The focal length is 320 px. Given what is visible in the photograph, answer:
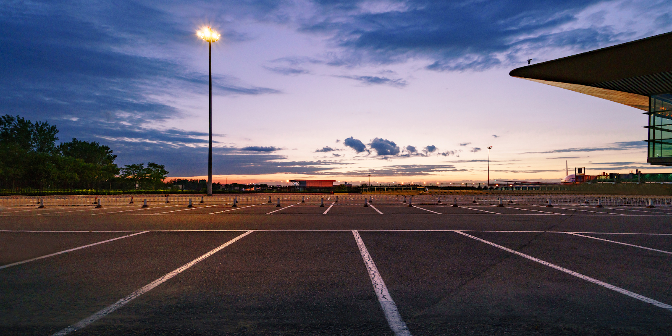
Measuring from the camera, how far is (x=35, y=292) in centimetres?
445

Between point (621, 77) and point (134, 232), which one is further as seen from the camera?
point (621, 77)

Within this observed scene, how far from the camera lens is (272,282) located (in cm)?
491

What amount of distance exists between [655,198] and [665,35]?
58.6ft

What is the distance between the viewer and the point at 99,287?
4680mm

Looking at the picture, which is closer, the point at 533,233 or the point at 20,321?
the point at 20,321

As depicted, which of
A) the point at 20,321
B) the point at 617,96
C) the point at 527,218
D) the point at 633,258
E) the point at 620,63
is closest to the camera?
the point at 20,321

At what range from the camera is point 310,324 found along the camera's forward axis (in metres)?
3.43

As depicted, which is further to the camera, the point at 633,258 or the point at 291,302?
the point at 633,258

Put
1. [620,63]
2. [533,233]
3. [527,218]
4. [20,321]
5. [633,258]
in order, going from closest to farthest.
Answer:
1. [20,321]
2. [633,258]
3. [533,233]
4. [527,218]
5. [620,63]

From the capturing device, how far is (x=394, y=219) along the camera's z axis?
14.3 metres

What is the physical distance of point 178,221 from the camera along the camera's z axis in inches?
525

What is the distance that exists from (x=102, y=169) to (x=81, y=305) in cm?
7055

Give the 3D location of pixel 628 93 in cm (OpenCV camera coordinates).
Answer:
(2665, -674, 2895)

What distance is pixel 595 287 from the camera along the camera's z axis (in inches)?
185

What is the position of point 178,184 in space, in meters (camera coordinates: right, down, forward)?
(-36.21, 3.81, 73.06)

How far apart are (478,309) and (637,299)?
2270 millimetres

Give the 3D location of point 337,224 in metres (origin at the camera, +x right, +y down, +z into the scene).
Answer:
(0.06, 2.15, 12.14)

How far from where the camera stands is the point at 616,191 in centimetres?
3756

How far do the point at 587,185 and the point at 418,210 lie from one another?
4187 cm

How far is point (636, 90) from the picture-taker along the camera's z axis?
2734 centimetres

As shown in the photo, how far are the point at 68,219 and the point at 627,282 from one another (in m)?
19.1

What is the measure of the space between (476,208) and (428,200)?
36.0 feet
